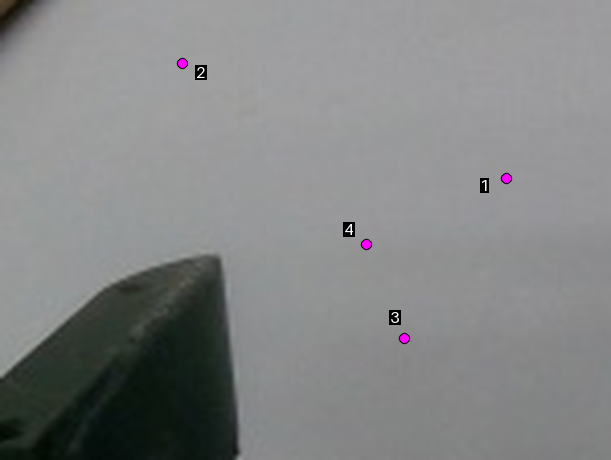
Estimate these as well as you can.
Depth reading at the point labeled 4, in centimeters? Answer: 16.8
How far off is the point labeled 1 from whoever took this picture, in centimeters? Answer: 16.9
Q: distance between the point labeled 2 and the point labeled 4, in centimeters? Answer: 7.9
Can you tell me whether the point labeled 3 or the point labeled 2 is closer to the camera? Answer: point labeled 3
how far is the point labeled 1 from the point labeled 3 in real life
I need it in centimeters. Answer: 3.9
